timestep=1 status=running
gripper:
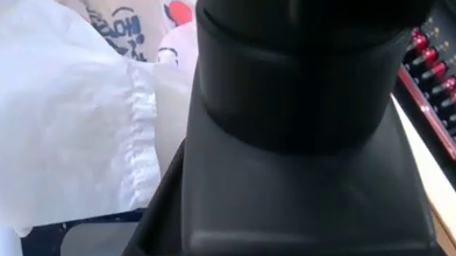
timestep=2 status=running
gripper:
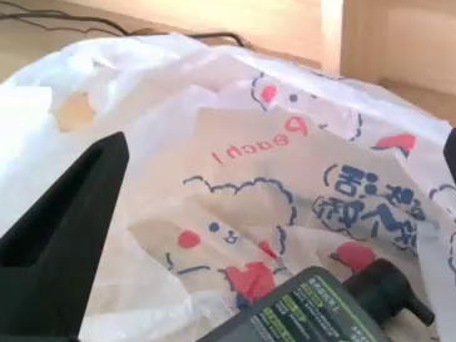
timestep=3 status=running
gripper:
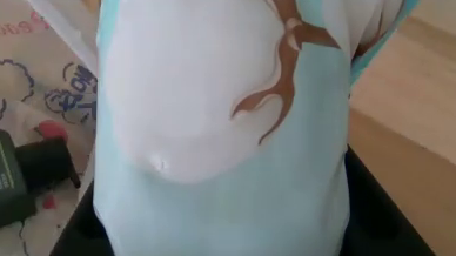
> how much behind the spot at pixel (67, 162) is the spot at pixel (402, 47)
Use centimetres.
6.3 centimetres
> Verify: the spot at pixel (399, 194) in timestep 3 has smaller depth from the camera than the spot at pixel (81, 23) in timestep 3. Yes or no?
no
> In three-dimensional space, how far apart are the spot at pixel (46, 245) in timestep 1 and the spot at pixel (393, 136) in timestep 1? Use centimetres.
10.2 centimetres
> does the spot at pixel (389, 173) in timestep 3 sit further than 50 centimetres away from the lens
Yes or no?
no
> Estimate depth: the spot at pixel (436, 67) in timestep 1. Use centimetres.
122.8 centimetres
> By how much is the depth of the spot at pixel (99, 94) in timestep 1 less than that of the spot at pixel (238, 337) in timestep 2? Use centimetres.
11.5 centimetres
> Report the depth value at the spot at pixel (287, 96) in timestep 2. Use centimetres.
25.4 centimetres
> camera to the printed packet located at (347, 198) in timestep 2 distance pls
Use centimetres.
29.9 centimetres
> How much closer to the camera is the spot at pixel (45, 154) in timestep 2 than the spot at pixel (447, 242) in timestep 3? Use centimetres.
15.4 centimetres
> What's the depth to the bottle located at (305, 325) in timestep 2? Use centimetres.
21.8 centimetres
